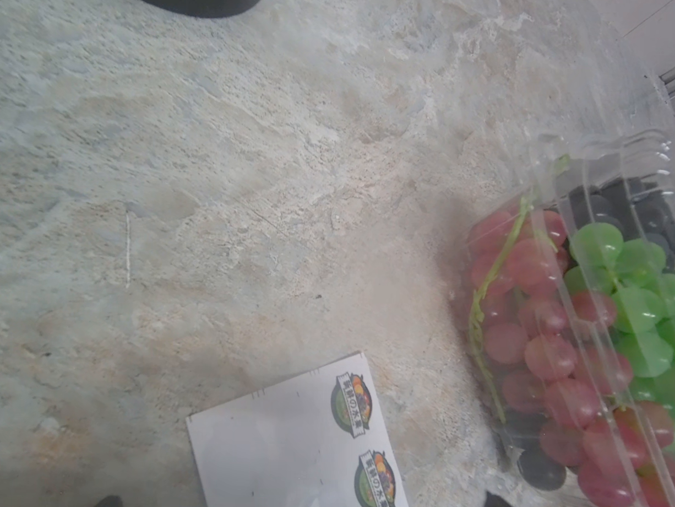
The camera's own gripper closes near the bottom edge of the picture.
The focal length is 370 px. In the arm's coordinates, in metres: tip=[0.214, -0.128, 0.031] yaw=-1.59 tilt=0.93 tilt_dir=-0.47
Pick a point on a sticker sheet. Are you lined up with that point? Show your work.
Sticker sheet: pixel (267, 466)
Spot straight below the gripper: (264, 494)
Gap right in the picture ≈ 0.001 m
Gap up in the picture ≈ 0.007 m
Picture right, in the arm's axes = (cos(yaw), sin(yaw)) = (cos(-1.59), sin(-1.59)) = (-0.019, -1.000)
Picture up, in the arm's axes = (-sin(yaw), cos(yaw)) = (1.000, -0.019)
Move = gap right × picture right + gap up × picture up = 0.001 × (-0.019, -1.000) + 0.007 × (1.000, -0.019) = (0.007, -0.001) m
Target = tip + move = (0.214, -0.128) + (0.007, -0.001) = (0.221, -0.129) m
Length of the move = √(0.007² + (-0.001)²) = 0.007 m
Lined up (within 0.02 m)? 0.007 < 0.02, so yes
